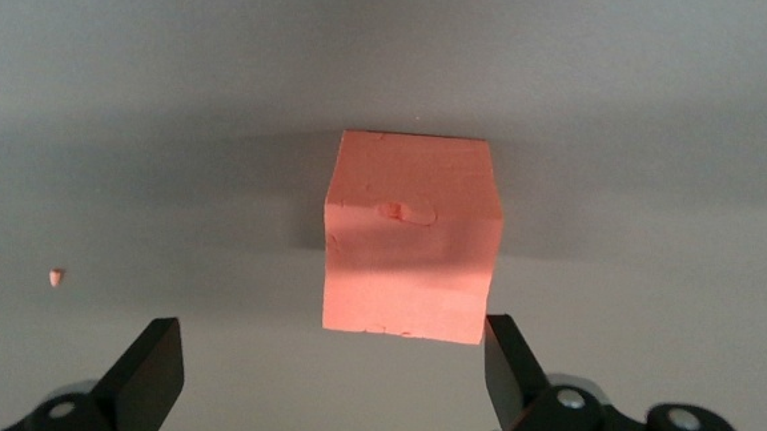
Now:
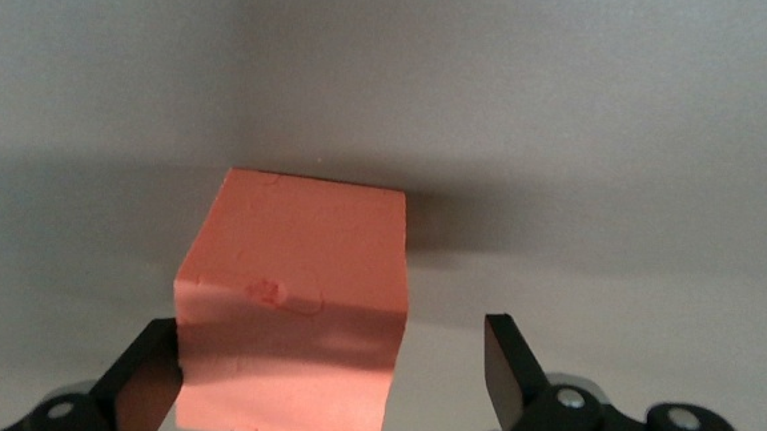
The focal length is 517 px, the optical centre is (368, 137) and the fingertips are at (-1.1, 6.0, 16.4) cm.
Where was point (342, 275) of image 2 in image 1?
[450, 196]
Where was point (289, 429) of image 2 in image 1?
[410, 325]
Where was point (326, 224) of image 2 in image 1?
[429, 164]
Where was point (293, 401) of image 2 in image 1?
[413, 299]
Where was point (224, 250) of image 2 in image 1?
[357, 184]
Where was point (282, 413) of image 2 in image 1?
[405, 311]
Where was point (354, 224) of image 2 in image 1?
[451, 163]
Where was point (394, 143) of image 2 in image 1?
[478, 99]
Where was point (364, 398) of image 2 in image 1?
[469, 294]
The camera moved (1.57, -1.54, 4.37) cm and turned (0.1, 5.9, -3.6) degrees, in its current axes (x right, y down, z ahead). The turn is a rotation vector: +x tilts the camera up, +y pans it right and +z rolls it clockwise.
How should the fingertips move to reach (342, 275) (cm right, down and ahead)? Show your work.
In image 1: (450, 196)
Lens distortion: small
Without the rotation = (450, 196) rotated by (-0.1, -5.9, 3.6) degrees = (392, 200)
Parallax in y = 200 - 275 = -75 px
Pixels from centre = 200 - 137 = 63 px
Depth = (focal length * move down - pixels from centre * move ahead) / parallax = (517 * (-1.54) - 63 * 4.37) / (-75) = (-796.18 - 275.31) / (-75) = -1071.49 / (-75) = 14.3 cm
Right of the camera = (x - centre x) * depth / focal length = (342 - 368) * 14.3 / 517 = -0.7 cm
Down from the camera = (y - centre y) * depth / focal length = (275 - 137) * 14.3 / 517 = 3.8 cm
From the fingertips = (right, down, depth) - fingertips = (-0.7, 3.8, 14.3) - (-1.1, 6.0, 16.4) = (0.4, -2.2, -2.1) cm
Between the fingers? no
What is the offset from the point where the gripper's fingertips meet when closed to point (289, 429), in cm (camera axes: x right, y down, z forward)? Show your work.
In image 1: (410, 325)
Lens distortion: small
Without the rotation = (410, 325) rotated by (-0.1, -5.9, 3.6) degrees = (345, 326)
Parallax in y = 326 - 429 = -103 px
Pixels from centre = 326 - 137 = 189 px
Depth = (focal length * move down - pixels from centre * move ahead) / parallax = (517 * (-1.54) - 189 * 4.37) / (-103) = (-796.18 - 825.93) / (-103) = -1622.11 / (-103) = 15.7 cm
Right of the camera = (x - centre x) * depth / focal length = (289 - 368) * 15.7 / 517 = -2.4 cm
Down from the camera = (y - centre y) * depth / focal length = (429 - 137) * 15.7 / 517 = 8.9 cm
From the fingertips = (right, down, depth) - fingertips = (-2.4, 8.9, 15.7) - (-1.1, 6.0, 16.4) = (-1.3, 2.9, -0.7) cm
Between the fingers? no
